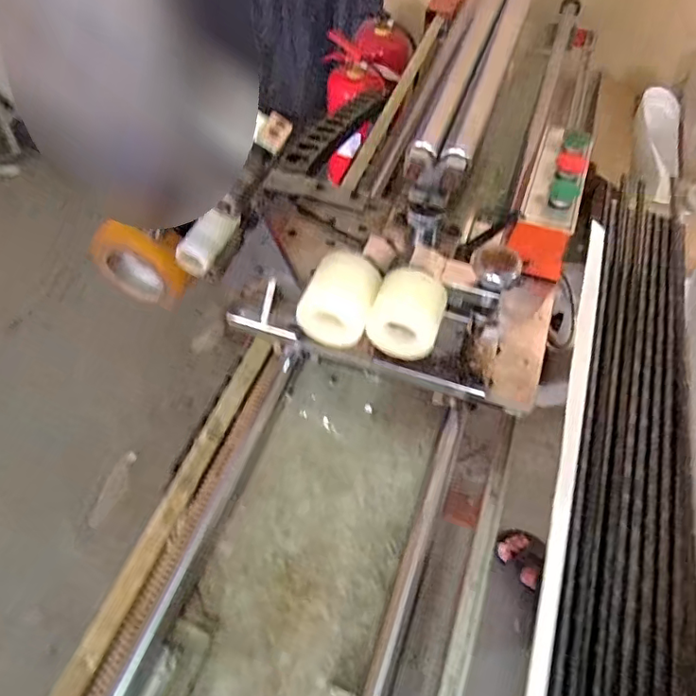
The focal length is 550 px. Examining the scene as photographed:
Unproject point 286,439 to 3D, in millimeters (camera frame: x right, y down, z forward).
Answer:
(-83, 122, 731)

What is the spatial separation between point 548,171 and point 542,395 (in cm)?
33.9

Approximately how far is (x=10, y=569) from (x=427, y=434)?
1.167 m

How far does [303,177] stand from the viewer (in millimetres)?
891

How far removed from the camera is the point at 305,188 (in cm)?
87.5

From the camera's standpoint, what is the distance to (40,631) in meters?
1.305

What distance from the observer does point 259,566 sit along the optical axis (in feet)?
2.099

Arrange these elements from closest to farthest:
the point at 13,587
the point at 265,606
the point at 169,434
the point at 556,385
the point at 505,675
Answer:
the point at 265,606 < the point at 556,385 < the point at 505,675 < the point at 13,587 < the point at 169,434

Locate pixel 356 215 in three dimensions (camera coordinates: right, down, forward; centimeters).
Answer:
(1.3, -20.9, 85.8)

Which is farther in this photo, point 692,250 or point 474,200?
point 692,250

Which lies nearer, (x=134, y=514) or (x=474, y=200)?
(x=474, y=200)

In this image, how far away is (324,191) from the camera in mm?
879

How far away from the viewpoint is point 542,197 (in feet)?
2.515

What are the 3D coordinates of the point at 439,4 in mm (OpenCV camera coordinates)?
(266, -1002, 1592)

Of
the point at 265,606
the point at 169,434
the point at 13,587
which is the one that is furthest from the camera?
the point at 169,434

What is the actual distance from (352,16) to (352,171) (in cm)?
49.2

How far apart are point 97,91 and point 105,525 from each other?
47.48 inches

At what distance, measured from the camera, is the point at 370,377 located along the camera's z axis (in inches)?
30.94

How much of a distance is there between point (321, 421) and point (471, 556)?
25.5 cm

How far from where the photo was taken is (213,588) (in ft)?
2.050

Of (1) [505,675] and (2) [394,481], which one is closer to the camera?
(2) [394,481]

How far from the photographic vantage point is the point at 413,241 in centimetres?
80.8

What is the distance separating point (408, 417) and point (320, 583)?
249 millimetres
